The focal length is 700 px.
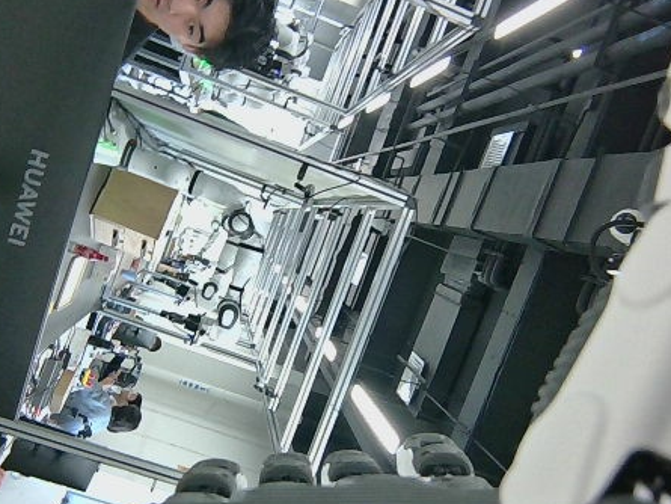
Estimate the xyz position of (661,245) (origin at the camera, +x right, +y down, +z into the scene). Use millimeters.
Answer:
(56, -1, 123)

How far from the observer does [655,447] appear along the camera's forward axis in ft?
0.347

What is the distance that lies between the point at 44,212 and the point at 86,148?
0.267 ft

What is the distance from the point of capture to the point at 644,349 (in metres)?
0.114

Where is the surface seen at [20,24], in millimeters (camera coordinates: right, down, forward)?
(-314, -227, 690)

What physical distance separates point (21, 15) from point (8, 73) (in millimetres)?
58

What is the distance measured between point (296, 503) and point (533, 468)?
4.0cm

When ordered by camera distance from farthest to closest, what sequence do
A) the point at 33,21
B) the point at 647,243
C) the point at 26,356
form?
1. the point at 26,356
2. the point at 33,21
3. the point at 647,243

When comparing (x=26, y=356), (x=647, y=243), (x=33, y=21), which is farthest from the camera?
(x=26, y=356)

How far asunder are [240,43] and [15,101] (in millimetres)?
727

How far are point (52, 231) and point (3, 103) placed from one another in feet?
0.452

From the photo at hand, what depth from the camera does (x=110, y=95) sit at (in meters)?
0.713

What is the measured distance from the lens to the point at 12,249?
2.394 feet

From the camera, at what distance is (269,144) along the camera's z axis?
222.7cm

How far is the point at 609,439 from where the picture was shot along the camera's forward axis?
108 millimetres

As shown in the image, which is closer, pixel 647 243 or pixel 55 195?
pixel 647 243

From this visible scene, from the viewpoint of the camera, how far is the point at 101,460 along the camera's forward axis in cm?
222.9

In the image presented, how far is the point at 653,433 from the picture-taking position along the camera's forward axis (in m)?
0.107

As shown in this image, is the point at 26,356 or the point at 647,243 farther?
the point at 26,356

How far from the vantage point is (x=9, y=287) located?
2.424 ft

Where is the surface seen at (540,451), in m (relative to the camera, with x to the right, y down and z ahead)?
(0.033, 0.033, 0.115)

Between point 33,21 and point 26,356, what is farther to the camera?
point 26,356

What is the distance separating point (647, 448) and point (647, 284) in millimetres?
29
